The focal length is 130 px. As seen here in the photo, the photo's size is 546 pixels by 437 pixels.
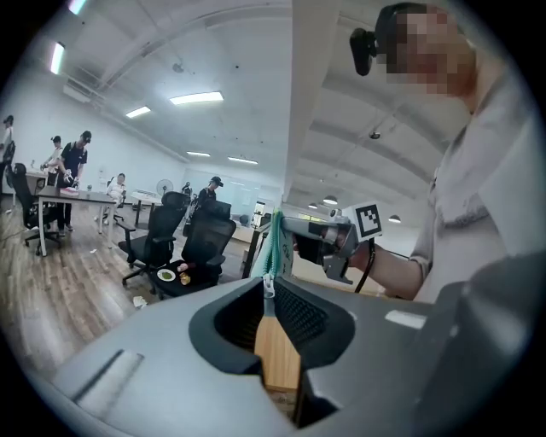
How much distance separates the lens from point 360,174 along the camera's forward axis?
177.27 inches

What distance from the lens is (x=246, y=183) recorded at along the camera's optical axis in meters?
5.843

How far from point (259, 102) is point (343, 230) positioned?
12.157ft

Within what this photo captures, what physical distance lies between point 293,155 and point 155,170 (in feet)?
19.460

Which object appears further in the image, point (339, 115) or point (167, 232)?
point (339, 115)

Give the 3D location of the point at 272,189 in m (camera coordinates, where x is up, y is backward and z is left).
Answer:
(1.293, -6.095, -0.078)

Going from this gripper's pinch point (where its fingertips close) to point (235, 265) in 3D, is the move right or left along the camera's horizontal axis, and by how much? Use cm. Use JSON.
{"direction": "left", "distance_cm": 73.6}

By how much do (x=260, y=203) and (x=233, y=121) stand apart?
363.1 centimetres

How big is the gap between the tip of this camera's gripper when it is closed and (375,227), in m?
0.200

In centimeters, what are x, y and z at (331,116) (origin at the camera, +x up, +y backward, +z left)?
(243.4, -248.9, -146.5)

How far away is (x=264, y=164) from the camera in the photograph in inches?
231.16

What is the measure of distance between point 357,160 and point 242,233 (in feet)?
14.636

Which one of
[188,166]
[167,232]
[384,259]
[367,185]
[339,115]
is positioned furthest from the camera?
[188,166]

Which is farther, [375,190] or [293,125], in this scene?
[375,190]

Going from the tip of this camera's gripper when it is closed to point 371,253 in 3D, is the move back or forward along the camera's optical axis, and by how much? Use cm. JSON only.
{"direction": "forward", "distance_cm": 10.4}

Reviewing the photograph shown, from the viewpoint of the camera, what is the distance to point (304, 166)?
5.323 meters

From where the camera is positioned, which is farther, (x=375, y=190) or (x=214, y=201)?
(x=375, y=190)

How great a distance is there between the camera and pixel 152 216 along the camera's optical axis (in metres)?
0.932

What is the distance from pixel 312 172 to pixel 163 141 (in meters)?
6.897

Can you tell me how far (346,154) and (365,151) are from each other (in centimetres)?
61.5

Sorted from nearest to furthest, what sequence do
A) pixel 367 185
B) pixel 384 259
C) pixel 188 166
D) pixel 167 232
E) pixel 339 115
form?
pixel 384 259
pixel 167 232
pixel 339 115
pixel 367 185
pixel 188 166

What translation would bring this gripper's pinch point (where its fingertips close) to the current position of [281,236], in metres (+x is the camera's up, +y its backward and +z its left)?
(0.019, -0.107, -0.009)

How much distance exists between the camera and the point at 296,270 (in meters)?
1.005

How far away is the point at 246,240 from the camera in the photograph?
171.9cm

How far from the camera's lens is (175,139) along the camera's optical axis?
462.7 centimetres

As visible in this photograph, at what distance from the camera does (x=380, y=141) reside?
8.398 feet

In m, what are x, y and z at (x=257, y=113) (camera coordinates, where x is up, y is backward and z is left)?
(2.844, -2.997, 0.377)
